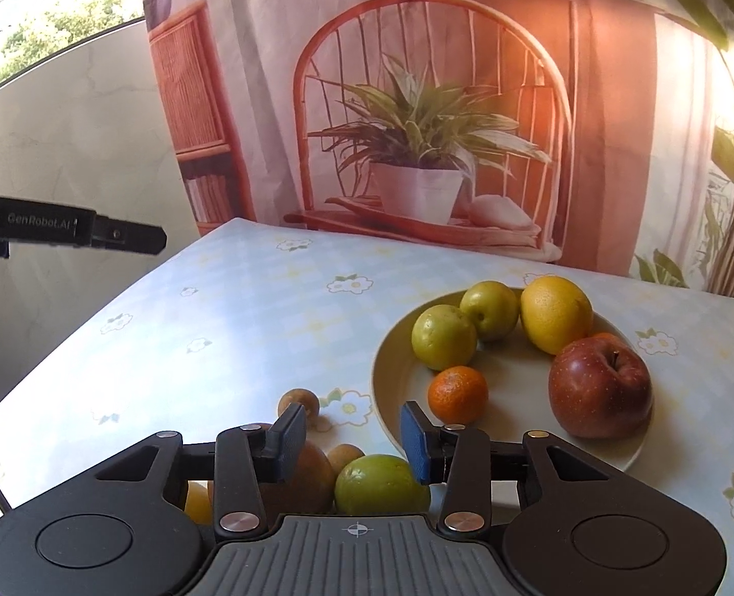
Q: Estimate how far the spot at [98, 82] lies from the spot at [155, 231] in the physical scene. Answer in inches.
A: It's about 33.0 inches.
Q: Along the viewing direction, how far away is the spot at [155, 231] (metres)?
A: 0.203 metres.
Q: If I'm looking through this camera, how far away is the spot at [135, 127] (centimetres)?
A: 75.4 centimetres from the camera.
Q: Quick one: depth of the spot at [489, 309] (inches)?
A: It's 10.6 inches away.
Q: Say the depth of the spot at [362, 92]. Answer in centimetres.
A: Close to 47.8 centimetres.
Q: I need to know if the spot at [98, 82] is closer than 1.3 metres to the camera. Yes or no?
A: Yes
